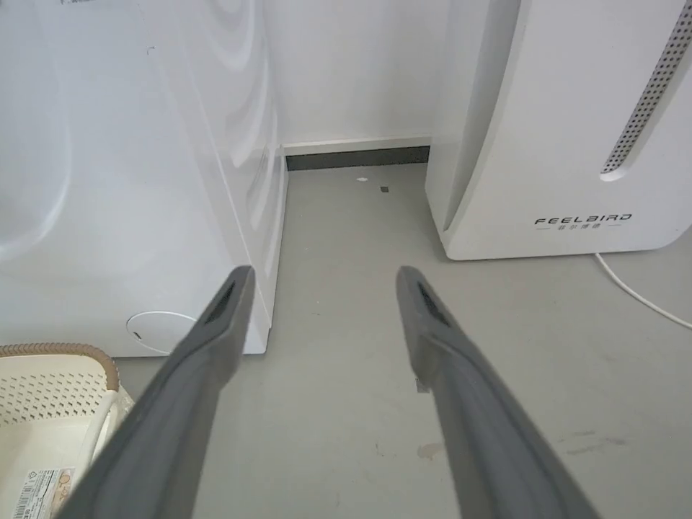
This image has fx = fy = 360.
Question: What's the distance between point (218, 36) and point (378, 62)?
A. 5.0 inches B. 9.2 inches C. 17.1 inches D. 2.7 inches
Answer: C. 17.1 inches

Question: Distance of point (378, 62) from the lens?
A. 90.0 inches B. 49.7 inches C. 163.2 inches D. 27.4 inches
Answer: D. 27.4 inches

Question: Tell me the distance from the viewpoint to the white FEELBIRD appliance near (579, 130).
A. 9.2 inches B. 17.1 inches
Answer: B. 17.1 inches

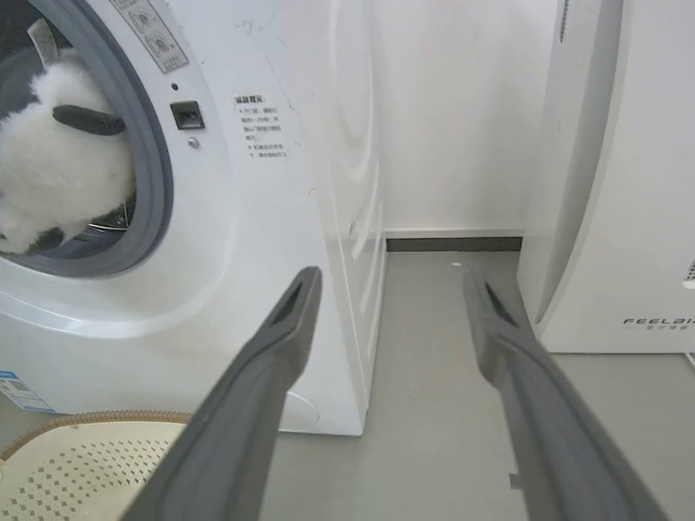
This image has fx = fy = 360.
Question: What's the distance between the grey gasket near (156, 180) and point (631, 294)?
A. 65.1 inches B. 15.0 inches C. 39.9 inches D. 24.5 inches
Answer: D. 24.5 inches

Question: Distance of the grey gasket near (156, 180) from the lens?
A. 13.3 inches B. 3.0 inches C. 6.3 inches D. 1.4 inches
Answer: A. 13.3 inches

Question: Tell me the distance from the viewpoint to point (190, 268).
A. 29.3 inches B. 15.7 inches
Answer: B. 15.7 inches

